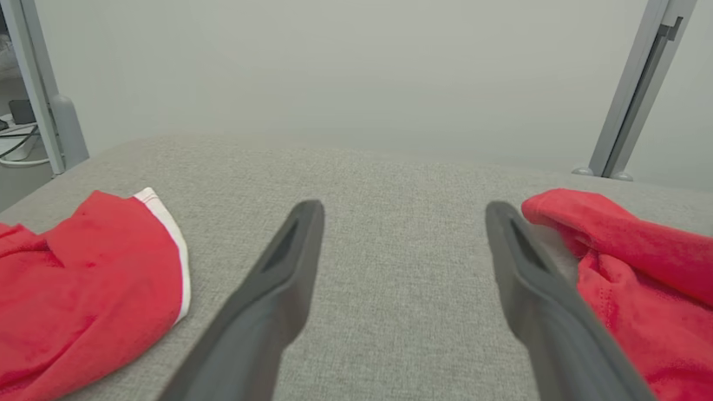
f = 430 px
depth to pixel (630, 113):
0.646 m
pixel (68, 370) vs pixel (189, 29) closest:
Pixel (68, 370)
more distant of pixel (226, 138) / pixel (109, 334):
Pixel (226, 138)
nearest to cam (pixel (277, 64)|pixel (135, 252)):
Pixel (135, 252)
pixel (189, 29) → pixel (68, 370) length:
0.653 m
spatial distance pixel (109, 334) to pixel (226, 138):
0.292 m
